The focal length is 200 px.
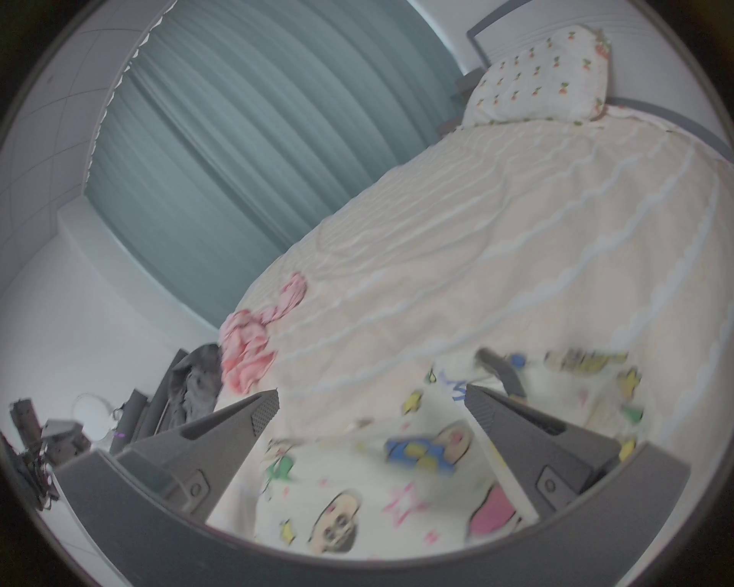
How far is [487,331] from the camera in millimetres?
152

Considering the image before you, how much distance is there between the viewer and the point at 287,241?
143.9cm

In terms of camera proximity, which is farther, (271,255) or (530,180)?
(271,255)

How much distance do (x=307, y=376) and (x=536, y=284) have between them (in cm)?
29.4

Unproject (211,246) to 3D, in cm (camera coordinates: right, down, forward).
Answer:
(-133.6, -41.0, 141.8)

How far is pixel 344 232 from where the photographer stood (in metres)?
0.634

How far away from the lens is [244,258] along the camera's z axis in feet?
4.939

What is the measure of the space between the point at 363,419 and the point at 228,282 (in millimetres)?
2001

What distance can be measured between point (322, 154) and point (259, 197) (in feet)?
1.771

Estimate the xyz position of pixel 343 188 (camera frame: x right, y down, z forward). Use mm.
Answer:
(-152, -696, 1213)

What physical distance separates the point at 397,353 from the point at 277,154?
1.412m

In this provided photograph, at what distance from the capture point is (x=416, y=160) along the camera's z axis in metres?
0.756

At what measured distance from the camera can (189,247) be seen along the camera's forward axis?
4.599 feet

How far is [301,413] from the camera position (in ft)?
0.714

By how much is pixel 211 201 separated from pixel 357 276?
5.200 ft

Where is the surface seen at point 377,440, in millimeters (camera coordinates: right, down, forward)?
(9, 123, 144)

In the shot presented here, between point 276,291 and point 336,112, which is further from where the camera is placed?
point 336,112

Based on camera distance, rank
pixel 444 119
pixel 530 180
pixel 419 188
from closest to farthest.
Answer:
pixel 530 180 < pixel 419 188 < pixel 444 119

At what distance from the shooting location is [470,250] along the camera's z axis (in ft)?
0.737

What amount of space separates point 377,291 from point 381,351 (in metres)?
0.103

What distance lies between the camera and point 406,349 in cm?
19.4

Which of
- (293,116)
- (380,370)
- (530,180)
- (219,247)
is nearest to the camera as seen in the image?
(380,370)

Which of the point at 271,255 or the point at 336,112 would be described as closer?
the point at 336,112
